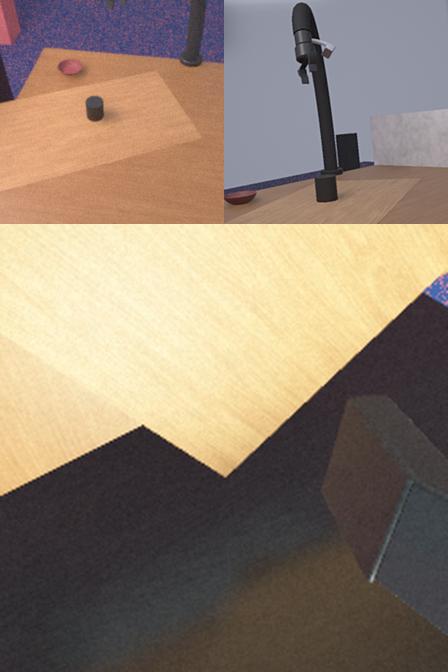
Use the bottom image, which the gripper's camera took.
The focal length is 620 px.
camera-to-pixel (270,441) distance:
33.6 inches
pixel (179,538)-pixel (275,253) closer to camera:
pixel (275,253)
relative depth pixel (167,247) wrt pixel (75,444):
-3.3 inches
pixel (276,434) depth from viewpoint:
33.9 inches
